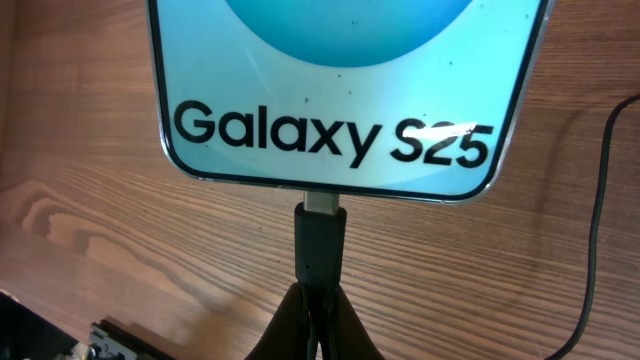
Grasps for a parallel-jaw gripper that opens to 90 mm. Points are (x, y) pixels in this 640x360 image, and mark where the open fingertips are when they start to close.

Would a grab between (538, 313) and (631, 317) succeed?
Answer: Yes

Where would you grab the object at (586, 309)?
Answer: [[555, 309], [611, 327]]

